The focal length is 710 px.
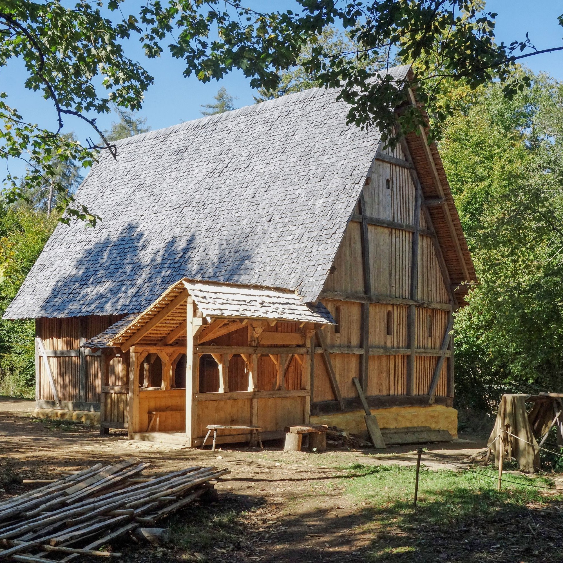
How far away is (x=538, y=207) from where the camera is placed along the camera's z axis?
14.9 metres

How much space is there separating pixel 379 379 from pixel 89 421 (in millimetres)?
7849

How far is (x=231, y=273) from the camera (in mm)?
16641

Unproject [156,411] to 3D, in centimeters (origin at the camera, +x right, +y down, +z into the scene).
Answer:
(-276, 288, 1569)

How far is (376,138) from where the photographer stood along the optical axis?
56.4 ft

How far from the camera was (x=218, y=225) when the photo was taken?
18406 mm

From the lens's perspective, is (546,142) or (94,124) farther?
(546,142)

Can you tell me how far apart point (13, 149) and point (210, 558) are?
948 centimetres

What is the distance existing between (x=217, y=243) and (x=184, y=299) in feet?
14.3

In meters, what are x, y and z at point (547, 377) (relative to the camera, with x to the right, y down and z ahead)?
(7.32, 2.65, 19.61)

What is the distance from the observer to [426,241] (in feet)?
64.6

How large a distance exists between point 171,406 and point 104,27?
26.6ft

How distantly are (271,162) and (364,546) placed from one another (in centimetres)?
1307

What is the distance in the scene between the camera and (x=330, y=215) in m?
16.1

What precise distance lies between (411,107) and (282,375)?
7056mm

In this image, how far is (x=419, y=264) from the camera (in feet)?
63.3

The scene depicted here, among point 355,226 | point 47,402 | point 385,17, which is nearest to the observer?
point 385,17

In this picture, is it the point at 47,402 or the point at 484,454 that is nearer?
the point at 484,454

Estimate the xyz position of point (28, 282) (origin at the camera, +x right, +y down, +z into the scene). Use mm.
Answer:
(-7842, 22, 22094)

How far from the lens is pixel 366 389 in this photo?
17438 mm

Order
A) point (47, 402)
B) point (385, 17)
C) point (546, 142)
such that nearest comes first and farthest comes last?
point (385, 17)
point (47, 402)
point (546, 142)

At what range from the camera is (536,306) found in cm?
1548

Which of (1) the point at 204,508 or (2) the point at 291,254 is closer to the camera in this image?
(1) the point at 204,508
